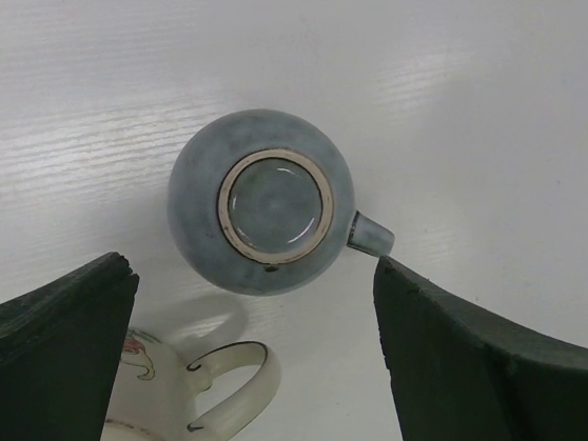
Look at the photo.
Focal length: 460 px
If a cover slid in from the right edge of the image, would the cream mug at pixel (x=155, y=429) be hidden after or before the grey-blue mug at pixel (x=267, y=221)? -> after
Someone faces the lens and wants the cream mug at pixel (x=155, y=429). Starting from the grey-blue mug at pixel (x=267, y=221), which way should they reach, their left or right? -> right
